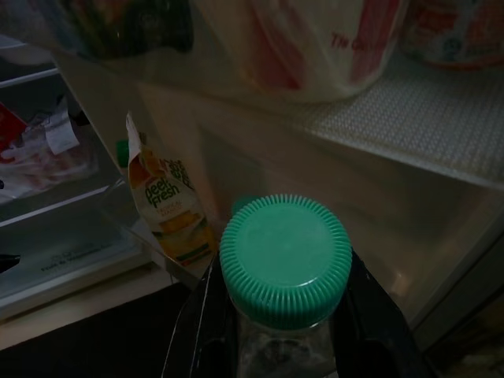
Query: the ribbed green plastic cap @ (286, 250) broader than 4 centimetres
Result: no
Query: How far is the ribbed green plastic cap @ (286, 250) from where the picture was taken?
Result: It's roughly 0.070 metres from the lens.
